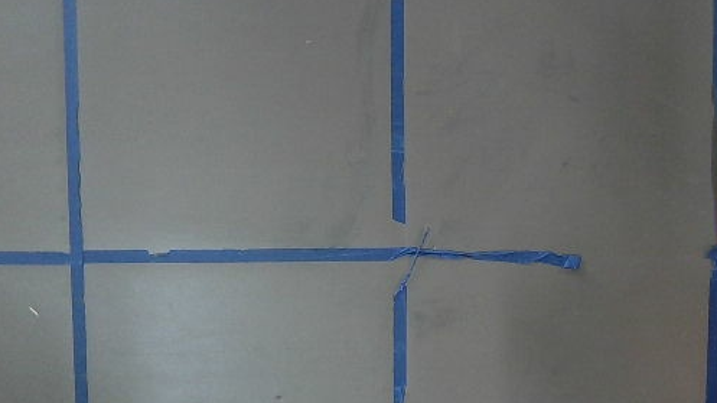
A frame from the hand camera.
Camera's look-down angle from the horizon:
86°
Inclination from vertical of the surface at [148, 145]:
90°
